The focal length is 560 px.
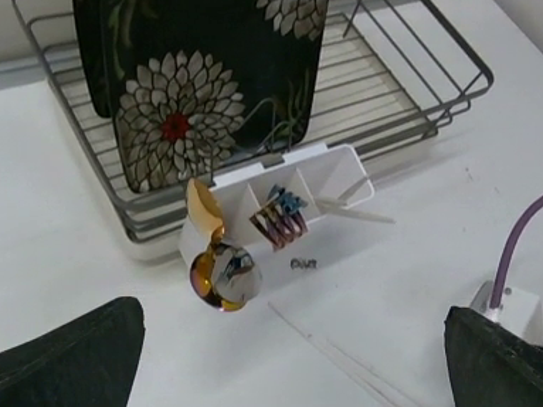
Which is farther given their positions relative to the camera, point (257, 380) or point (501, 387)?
point (257, 380)

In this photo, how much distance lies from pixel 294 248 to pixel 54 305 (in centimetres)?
23.2

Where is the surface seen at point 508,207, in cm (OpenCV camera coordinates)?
(29.3, 0.5, 67.1)

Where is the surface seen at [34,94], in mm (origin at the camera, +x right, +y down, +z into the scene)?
(-249, -114, 618)

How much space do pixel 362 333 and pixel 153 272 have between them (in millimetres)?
210

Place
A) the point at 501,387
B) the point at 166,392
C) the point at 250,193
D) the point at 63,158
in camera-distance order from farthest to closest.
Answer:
the point at 63,158 > the point at 166,392 > the point at 250,193 > the point at 501,387

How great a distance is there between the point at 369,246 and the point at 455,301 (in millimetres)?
110

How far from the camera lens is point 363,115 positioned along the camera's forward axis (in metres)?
0.663

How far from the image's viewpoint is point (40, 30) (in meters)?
0.557

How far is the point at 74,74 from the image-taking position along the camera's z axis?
604 mm

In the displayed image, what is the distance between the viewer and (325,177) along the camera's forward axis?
0.480 m

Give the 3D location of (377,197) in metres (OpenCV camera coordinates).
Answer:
(0.123, -0.006, 0.637)

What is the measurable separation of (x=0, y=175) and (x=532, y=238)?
58.7 cm

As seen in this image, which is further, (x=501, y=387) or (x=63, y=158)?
(x=63, y=158)

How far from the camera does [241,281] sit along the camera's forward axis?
0.352 m

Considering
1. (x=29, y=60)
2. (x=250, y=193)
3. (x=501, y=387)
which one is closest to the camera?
(x=501, y=387)

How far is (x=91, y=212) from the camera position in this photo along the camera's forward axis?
0.554m

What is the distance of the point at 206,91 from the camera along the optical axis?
0.497m

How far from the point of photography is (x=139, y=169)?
497 mm

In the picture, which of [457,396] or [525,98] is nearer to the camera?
[457,396]

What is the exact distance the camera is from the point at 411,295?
574 mm

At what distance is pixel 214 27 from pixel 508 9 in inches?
25.87

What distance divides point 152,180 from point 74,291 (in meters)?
0.121
